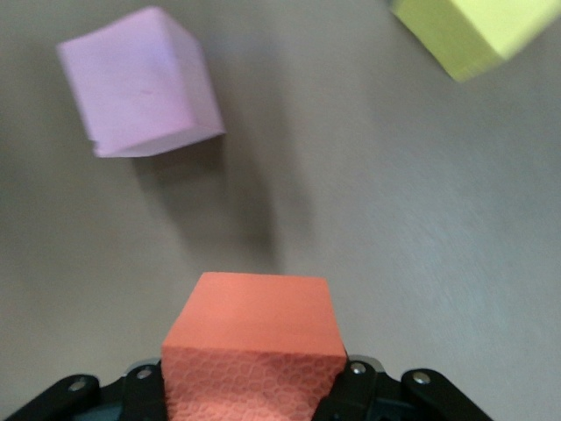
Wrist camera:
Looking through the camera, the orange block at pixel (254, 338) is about 11.5 cm away.
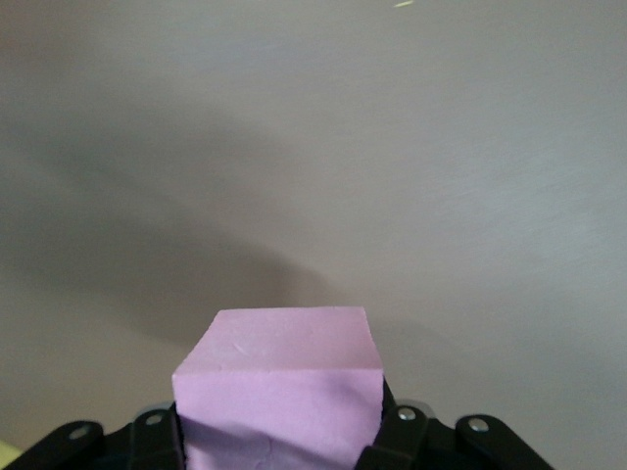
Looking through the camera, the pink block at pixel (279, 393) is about 10.9 cm away.
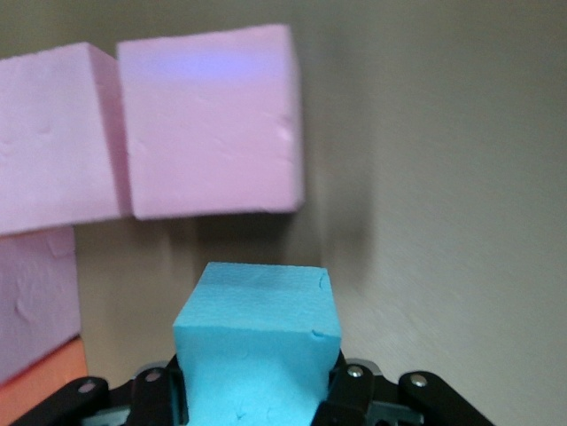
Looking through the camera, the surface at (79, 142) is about 12.3 cm away.
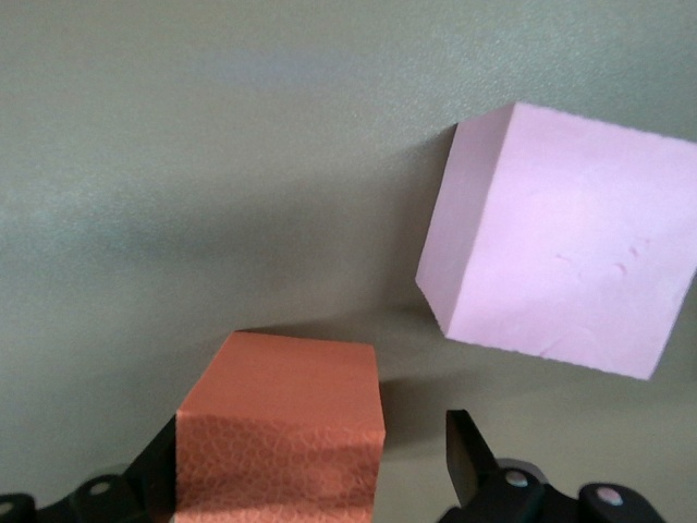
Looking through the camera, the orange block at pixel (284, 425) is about 11.6 cm away.
